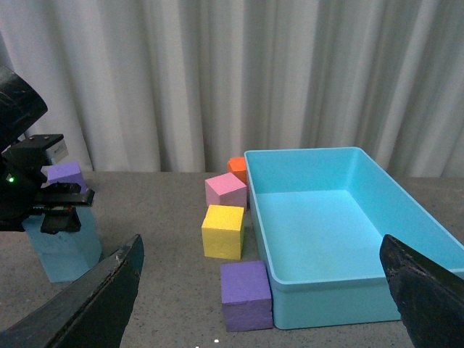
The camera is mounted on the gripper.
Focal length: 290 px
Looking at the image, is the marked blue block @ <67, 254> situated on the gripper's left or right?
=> left
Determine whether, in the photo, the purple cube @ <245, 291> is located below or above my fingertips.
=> below
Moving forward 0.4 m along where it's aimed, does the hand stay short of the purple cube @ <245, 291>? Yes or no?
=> no
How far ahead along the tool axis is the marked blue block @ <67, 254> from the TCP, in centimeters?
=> 21.5 cm
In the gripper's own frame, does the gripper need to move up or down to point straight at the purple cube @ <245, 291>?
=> down
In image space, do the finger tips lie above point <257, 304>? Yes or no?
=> yes
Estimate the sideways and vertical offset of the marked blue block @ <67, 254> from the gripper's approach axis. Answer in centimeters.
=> 23.9 cm left and 22.3 cm down
